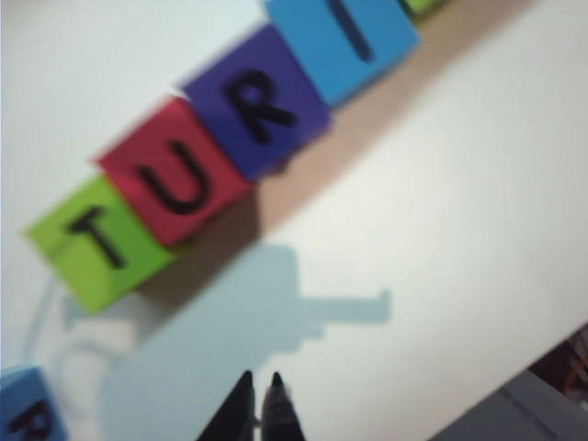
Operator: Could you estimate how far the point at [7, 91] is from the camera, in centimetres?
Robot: approx. 22.8cm
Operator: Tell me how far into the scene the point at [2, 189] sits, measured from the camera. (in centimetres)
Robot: approx. 23.7cm
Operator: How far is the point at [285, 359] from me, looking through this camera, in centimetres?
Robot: approx. 24.9cm
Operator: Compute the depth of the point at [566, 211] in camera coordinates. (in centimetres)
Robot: approx. 23.3cm
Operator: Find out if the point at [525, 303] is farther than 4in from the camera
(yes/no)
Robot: yes
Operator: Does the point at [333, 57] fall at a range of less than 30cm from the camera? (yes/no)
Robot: yes
